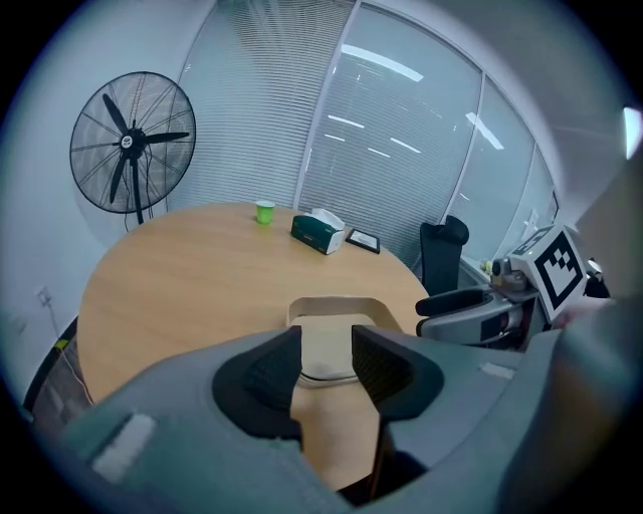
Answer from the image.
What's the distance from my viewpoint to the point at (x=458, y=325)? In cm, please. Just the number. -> 9.8
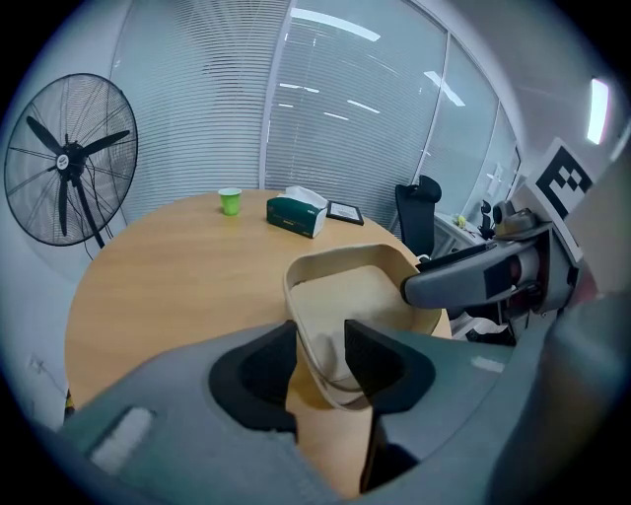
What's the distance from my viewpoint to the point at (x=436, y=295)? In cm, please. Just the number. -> 8.2
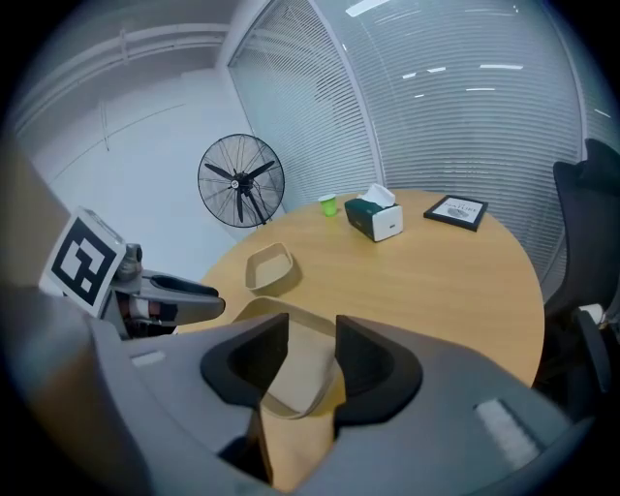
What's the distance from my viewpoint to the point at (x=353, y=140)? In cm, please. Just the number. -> 71.5
